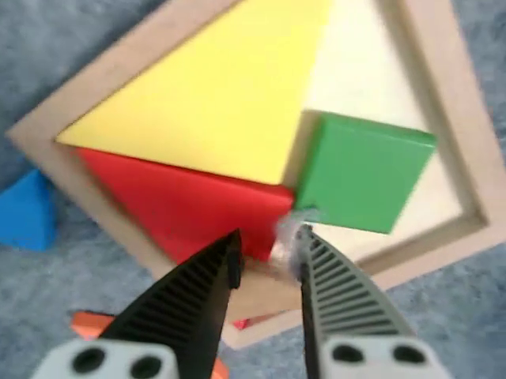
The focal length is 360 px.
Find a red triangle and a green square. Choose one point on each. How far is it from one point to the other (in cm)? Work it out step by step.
Red triangle: pixel (181, 205), depth ≈ 11.9 cm
Green square: pixel (359, 170), depth ≈ 11.0 cm
Offset across the image ≈ 5.8 cm
Depth offset = 11.9 − 11.0 = 0.9 cm
Straight-line distance = √(offset across the image² + depth offset²) = √(5.8² + 0.9²) = 5.9 cm
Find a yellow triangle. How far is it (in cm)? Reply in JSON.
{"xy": [213, 102], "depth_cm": 10.1}
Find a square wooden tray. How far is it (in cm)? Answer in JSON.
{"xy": [436, 78], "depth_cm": 9.8}
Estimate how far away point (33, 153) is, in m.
0.112
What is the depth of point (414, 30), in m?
0.094
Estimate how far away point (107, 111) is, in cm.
10.4
